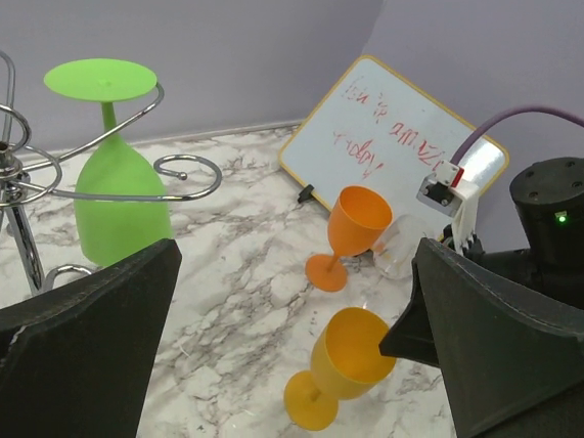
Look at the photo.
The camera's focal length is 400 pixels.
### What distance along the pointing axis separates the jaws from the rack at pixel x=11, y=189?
Approximately 7.3 centimeters

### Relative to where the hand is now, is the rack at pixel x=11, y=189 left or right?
Left

